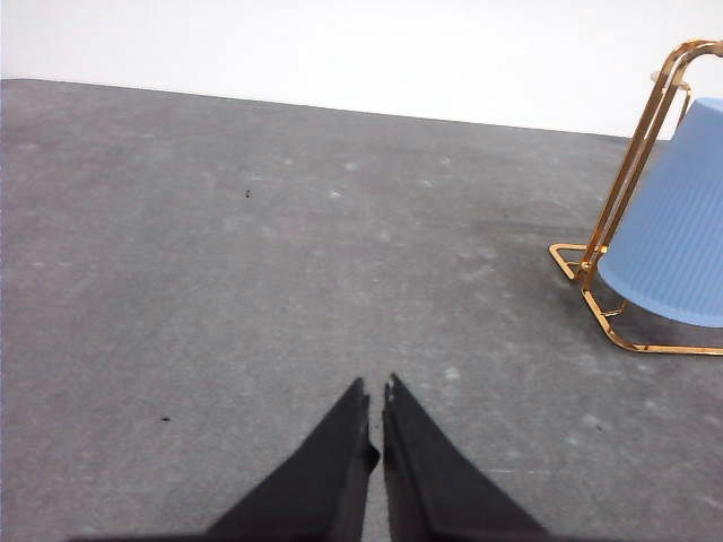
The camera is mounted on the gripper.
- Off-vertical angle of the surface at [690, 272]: 4°
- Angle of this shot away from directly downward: 56°
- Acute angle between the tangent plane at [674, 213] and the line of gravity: 1°
